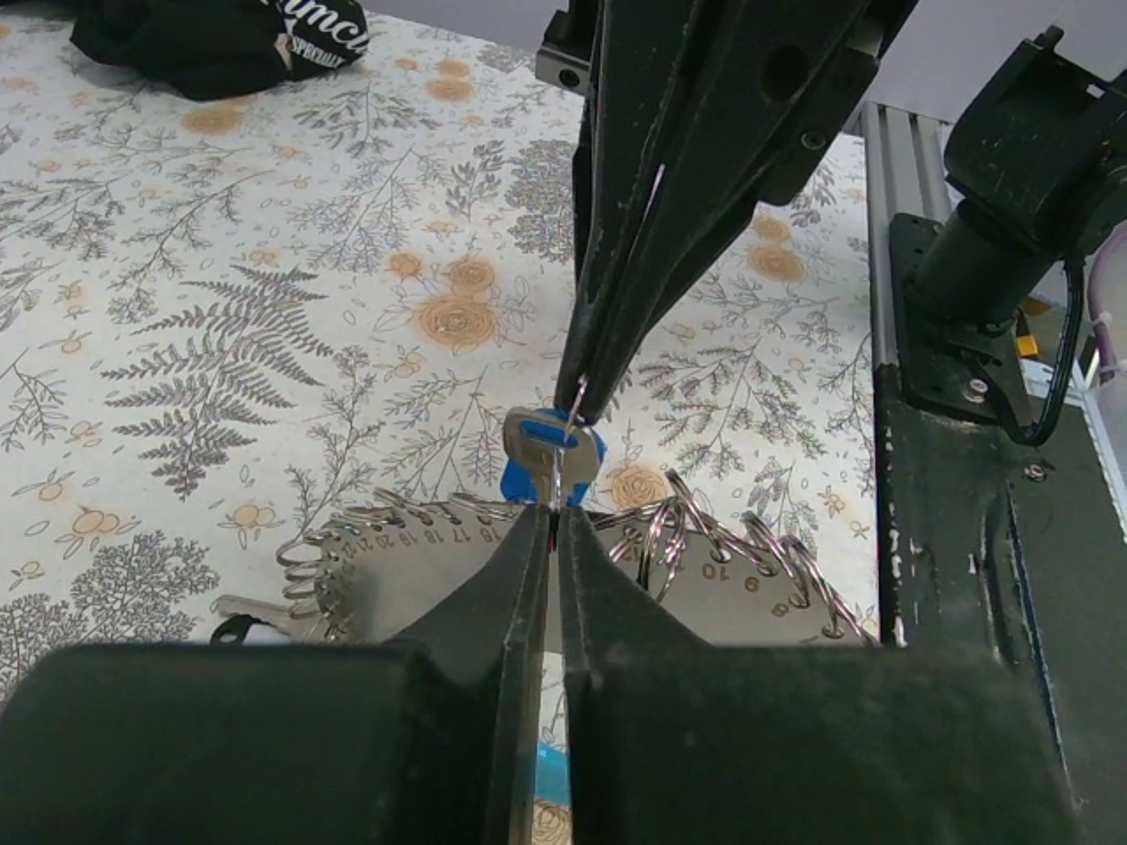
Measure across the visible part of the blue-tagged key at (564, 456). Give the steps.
Physical size ≈ 2.1 cm
Opposite edges: (508, 455), (601, 458)
Size in the image = √((601 - 508)² + (458 - 455)²) = 93 px
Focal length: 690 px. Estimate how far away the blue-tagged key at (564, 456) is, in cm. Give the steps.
Distance from the camera = focal length · physical size / size in the image = 690 · 2.1 / 93 = 15.6 cm
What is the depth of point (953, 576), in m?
0.31
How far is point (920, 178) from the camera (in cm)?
55.8
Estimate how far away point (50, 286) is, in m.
0.35
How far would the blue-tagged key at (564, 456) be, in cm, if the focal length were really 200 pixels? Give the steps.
Distance from the camera = focal length · physical size / size in the image = 200 · 2.1 / 93 = 4.5 cm
